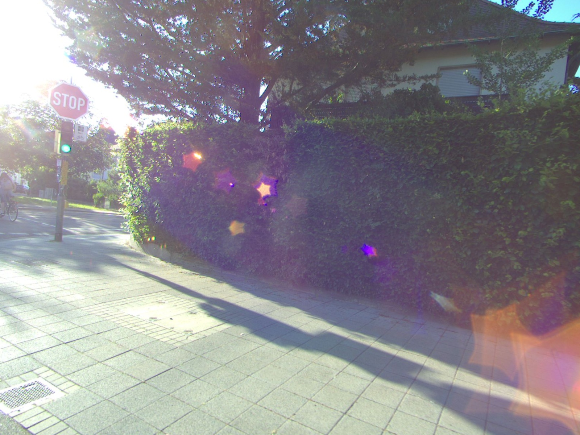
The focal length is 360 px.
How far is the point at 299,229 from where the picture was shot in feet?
20.0

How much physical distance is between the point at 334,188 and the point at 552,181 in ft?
9.41

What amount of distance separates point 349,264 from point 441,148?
215 cm

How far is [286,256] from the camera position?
21.6ft

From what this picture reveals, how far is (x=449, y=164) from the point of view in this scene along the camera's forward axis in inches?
191

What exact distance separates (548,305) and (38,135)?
113 ft

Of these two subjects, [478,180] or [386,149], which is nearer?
[478,180]

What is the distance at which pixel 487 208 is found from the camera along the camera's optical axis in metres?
4.61

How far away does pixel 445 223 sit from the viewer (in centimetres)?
493

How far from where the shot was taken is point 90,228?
15213 millimetres

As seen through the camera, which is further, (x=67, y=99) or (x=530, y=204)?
(x=67, y=99)

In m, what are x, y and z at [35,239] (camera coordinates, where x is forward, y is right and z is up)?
(10.46, -7.29, -0.61)

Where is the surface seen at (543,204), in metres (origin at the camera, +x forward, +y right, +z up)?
(4.29, 3.10, 0.15)

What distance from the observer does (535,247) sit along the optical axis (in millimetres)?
4346

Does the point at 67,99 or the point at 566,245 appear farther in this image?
the point at 67,99

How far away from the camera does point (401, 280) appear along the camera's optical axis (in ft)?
17.5

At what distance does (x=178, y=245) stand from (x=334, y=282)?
12.6ft

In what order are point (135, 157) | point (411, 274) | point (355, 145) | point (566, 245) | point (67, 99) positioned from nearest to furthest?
point (566, 245), point (411, 274), point (355, 145), point (135, 157), point (67, 99)

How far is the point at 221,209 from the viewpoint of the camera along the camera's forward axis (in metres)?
7.07

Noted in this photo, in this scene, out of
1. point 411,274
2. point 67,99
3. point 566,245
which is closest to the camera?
point 566,245

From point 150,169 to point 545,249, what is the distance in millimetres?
7443

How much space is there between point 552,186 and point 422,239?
5.32 ft

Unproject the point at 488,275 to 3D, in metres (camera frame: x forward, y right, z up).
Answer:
(4.59, 2.60, -0.73)
